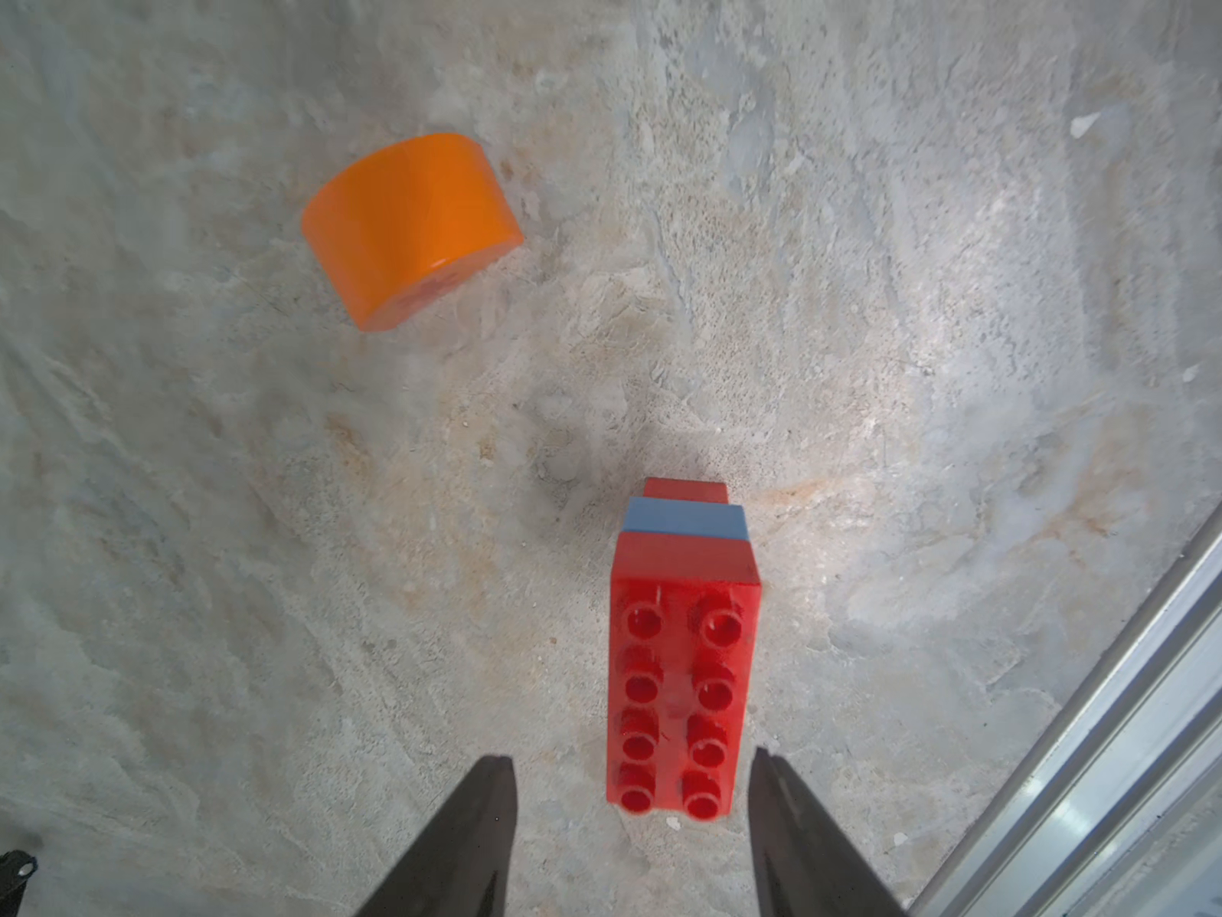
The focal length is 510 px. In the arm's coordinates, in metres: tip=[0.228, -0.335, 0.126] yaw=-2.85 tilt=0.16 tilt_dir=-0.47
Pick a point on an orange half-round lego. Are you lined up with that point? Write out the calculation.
Orange half-round lego: pixel (411, 221)
Where the gripper would land: (645, 695)
Gap right in the picture ≈ -0.072 m
Gap up in the picture ≈ 0.096 m
Picture right, in the arm's axes = (cos(yaw), sin(yaw)) = (cos(-2.85), sin(-2.85)) = (-0.958, -0.287)
Picture up, in the arm's axes = (-sin(yaw), cos(yaw)) = (0.287, -0.958)
Move = gap right × picture right + gap up × picture up = -0.072 × (-0.958, -0.287) + 0.096 × (0.287, -0.958) = (0.097, -0.071) m
Target = tip + move = (0.228, -0.335) + (0.097, -0.071) = (0.325, -0.406) m
Distance to move = √(0.097² + (-0.071)²) = 0.120 m
Lined up (within 0.02 m)? 0.120 ≥ 0.02, so no
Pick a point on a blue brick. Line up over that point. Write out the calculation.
Blue brick: pixel (656, 515)
Where the gripper would land: (645, 695)
Gap right in the picture ≈ 0.000 m
Gap up in the picture ≈ 0.027 m
Picture right, in the arm's axes = (cos(yaw), sin(yaw)) = (cos(-2.85), sin(-2.85)) = (-0.958, -0.287)
Picture up, in the arm's axes = (-sin(yaw), cos(yaw)) = (0.287, -0.958)
Move = gap right × picture right + gap up × picture up = 0.000 × (-0.958, -0.287) + 0.027 × (0.287, -0.958) = (0.008, -0.026) m
Target = tip + move = (0.228, -0.335) + (0.008, -0.026) = (0.236, -0.361) m
Distance to move = √(0.008² + (-0.026)²) = 0.027 m
Lined up to begin with (within 0.02 m)? 0.027 ≥ 0.02, so no
